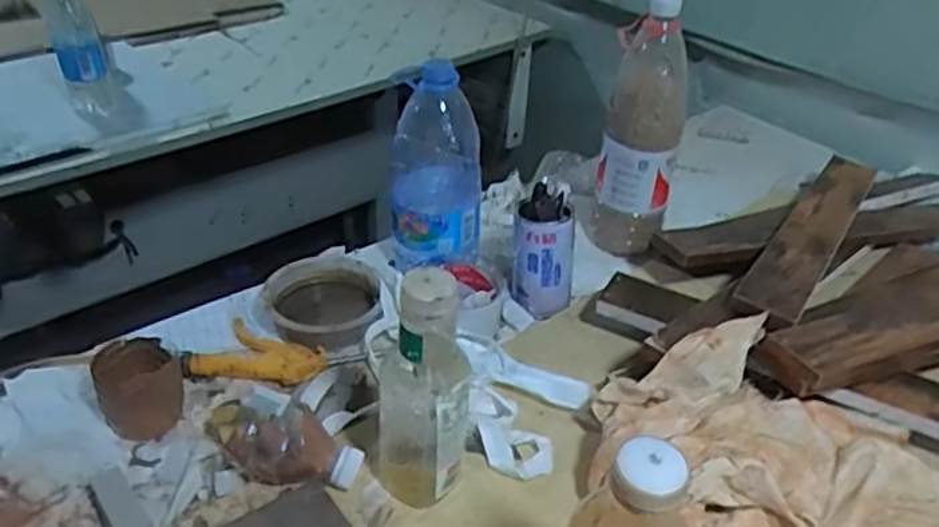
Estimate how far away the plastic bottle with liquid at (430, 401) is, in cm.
59.8
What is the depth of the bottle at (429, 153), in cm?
86.5
